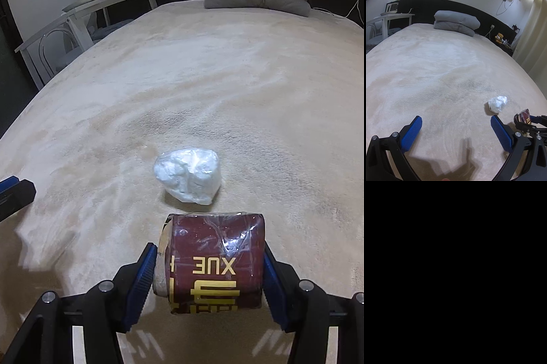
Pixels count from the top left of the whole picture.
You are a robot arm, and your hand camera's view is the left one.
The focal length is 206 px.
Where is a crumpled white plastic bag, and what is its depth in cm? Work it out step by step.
Pixel: (188, 180)
Edges: (154, 173), (221, 178)
Apparent span = √((221 − 154)² + (178 − 173)²) = 67 px
Real span ≈ 5.8 cm
Depth = focal length × real span ÷ apparent span = 206 × 5.8 ÷ 67 = 17.8 cm
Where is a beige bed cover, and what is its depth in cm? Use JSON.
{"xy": [307, 141], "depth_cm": 20.0}
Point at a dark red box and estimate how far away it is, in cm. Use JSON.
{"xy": [214, 268], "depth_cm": 9.5}
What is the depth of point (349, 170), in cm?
17.8
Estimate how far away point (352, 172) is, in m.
0.176
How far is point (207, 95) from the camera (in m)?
0.245
